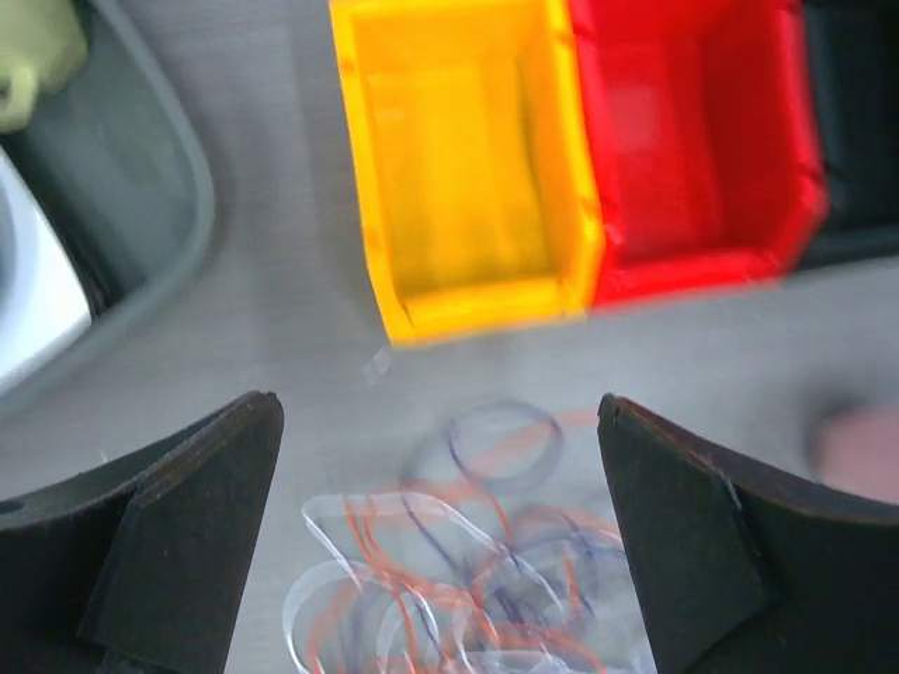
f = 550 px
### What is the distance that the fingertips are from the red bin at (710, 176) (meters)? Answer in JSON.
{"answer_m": 0.302}

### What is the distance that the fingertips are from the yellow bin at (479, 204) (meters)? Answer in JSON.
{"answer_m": 0.232}

